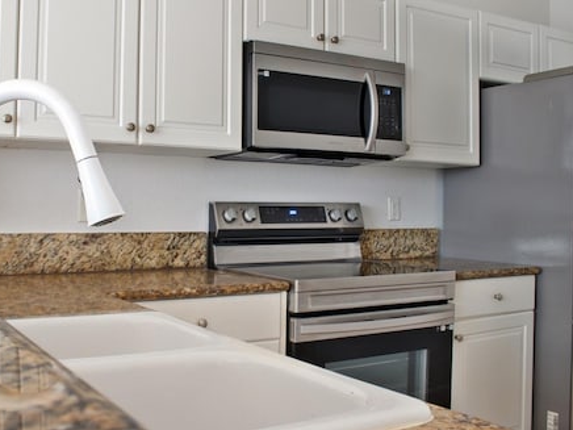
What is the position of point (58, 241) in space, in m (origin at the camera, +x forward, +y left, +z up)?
(2.44, 0.87, -0.10)

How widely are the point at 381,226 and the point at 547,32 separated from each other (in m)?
1.37

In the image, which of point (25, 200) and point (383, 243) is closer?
point (25, 200)

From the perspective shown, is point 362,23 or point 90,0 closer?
point 90,0

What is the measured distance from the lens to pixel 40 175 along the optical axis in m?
2.44

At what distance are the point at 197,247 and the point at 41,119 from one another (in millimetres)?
927

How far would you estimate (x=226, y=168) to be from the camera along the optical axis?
289 centimetres

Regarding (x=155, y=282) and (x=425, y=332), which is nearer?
(x=155, y=282)

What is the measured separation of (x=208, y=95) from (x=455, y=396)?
1.62 m

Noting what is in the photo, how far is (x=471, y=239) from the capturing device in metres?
3.43

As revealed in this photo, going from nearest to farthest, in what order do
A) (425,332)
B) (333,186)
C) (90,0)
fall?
1. (90,0)
2. (425,332)
3. (333,186)

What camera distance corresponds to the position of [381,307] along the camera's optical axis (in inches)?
99.9

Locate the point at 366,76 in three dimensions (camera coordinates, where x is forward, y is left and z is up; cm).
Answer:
(279, -33, 59)

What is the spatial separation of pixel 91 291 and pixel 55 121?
59cm

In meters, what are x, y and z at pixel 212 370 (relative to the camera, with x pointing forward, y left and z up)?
(0.99, 0.11, -0.24)

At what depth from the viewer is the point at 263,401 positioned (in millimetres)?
957

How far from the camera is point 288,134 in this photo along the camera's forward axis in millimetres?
2580

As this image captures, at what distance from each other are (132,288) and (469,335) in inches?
60.8

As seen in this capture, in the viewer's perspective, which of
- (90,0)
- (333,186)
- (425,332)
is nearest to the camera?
(90,0)

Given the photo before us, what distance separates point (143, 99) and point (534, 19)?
2817mm

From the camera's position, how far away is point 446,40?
10.4 ft

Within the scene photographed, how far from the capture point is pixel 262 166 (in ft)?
9.81

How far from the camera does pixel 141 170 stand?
2669 mm
